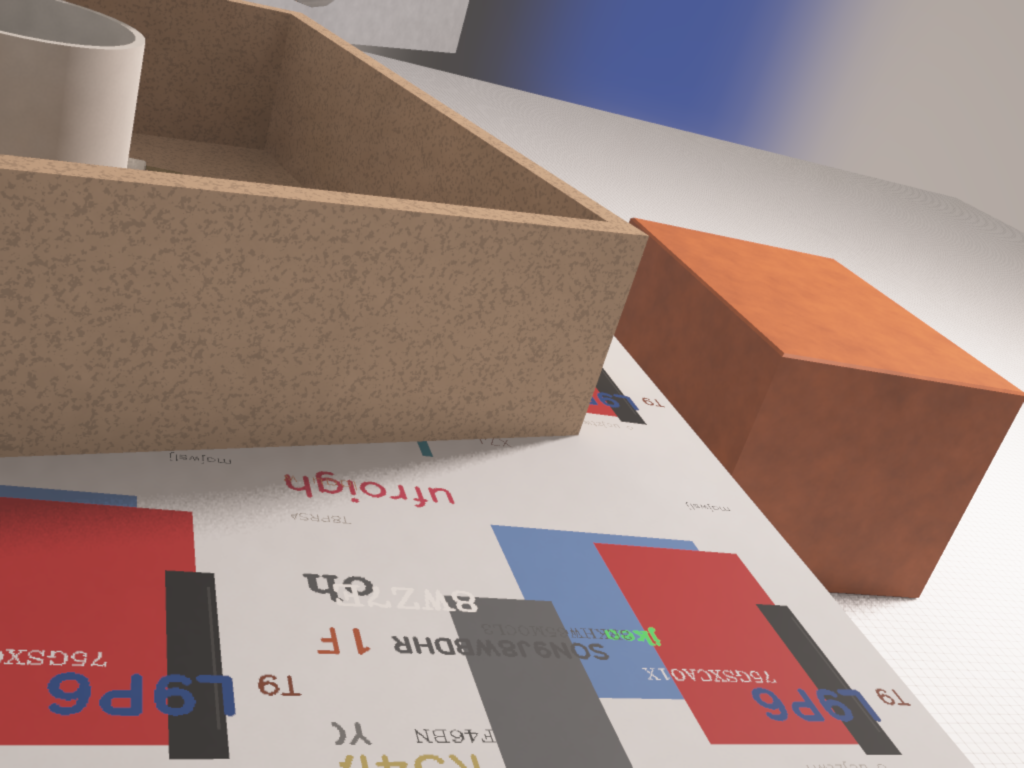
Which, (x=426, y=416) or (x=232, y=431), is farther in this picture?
(x=426, y=416)

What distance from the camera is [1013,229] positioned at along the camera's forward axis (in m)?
5.744

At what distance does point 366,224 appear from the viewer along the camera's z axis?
293 mm

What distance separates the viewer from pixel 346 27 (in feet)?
16.163

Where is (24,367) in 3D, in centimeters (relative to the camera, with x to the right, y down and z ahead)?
(-11.8, -0.4, 26.3)

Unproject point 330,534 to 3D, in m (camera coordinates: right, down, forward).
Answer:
(-0.047, 0.039, 0.283)

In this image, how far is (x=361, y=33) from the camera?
5.026 metres

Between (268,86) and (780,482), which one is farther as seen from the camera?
(780,482)

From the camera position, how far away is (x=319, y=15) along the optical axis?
4.753m

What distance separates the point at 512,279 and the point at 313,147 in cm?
23.8

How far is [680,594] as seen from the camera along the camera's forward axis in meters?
0.305

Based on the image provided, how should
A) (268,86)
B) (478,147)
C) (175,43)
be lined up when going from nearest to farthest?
(478,147)
(175,43)
(268,86)

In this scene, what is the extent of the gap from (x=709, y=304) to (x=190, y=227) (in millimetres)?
1390

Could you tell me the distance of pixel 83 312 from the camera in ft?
0.867

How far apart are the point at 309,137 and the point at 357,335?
25.4cm

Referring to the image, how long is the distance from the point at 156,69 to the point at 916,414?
50.18 inches

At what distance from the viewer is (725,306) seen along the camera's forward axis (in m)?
1.565

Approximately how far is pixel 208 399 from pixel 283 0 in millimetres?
4626

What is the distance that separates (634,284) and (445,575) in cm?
158.0

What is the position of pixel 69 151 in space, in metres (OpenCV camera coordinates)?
(-0.137, -0.072, 0.337)

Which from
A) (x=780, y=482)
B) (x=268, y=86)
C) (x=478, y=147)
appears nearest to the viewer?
(x=478, y=147)

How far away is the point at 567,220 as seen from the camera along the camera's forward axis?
0.338m

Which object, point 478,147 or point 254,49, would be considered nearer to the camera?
point 478,147
